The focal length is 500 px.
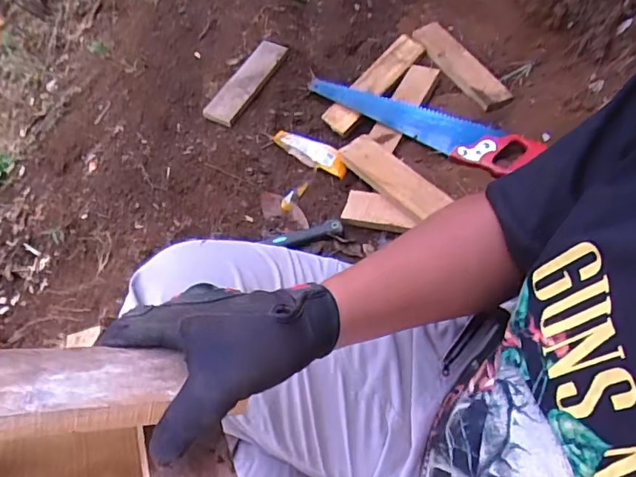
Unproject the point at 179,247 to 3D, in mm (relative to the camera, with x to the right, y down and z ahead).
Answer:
(-153, 9, 555)

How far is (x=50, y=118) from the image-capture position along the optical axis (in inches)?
54.21

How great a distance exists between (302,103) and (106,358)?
2.571 ft

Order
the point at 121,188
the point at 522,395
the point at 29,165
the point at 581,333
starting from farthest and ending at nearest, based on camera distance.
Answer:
the point at 29,165 → the point at 121,188 → the point at 522,395 → the point at 581,333

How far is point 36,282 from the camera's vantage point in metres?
1.128

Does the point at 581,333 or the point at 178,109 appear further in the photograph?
the point at 178,109

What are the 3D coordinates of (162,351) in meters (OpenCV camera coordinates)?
(-0.111, 0.081, 0.360)

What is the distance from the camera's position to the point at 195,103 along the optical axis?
3.520 feet

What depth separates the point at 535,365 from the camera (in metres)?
0.328

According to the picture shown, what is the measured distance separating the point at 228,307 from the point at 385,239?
1.702ft

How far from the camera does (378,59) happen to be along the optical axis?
3.280 ft

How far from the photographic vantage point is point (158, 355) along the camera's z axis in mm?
357

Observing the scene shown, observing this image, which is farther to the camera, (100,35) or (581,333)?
(100,35)

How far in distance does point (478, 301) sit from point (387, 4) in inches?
33.82

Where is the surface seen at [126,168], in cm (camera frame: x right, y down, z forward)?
(-36.8, -13.5, 96.9)

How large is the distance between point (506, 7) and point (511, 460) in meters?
0.907

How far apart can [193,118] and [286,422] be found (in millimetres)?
737

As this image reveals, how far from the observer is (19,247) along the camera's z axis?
3.774 ft

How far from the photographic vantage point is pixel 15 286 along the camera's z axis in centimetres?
114.2

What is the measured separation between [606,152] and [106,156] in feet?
3.153

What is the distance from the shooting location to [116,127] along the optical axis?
3.593 feet

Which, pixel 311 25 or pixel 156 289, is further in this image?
pixel 311 25

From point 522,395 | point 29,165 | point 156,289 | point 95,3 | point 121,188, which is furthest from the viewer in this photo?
point 95,3
